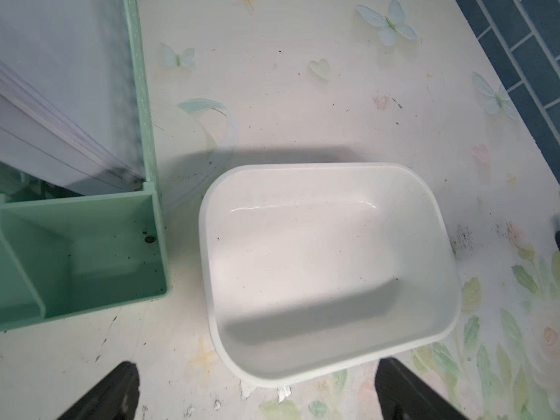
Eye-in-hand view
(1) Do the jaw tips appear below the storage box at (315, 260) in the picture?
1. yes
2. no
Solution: 1. yes
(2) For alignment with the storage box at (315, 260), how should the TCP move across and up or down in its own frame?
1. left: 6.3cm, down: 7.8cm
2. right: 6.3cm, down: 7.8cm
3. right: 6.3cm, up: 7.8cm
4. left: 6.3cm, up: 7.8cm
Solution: 2. right: 6.3cm, down: 7.8cm
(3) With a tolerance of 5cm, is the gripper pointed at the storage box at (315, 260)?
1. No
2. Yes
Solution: 1. No
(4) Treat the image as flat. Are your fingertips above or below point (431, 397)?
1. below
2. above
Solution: 2. above
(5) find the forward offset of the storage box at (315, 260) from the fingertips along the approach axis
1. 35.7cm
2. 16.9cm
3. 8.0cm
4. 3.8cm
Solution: 2. 16.9cm
